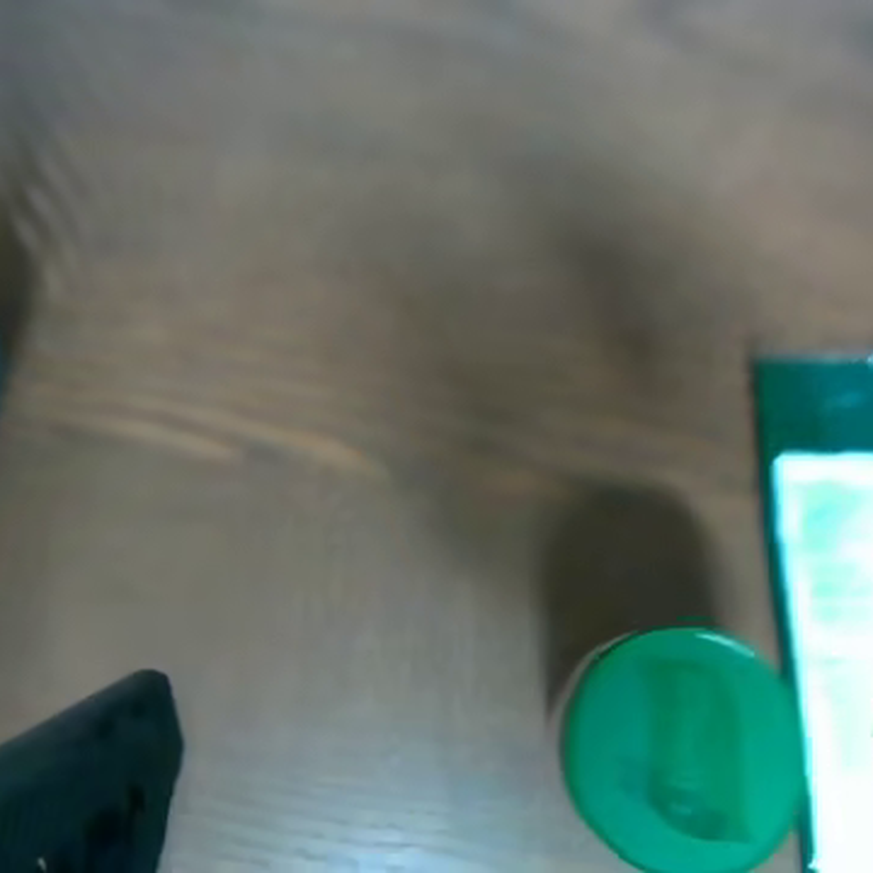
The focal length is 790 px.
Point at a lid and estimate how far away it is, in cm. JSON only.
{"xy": [680, 745], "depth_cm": 20.9}
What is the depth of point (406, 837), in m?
0.278
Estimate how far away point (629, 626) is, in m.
0.301
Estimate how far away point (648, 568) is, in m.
0.308
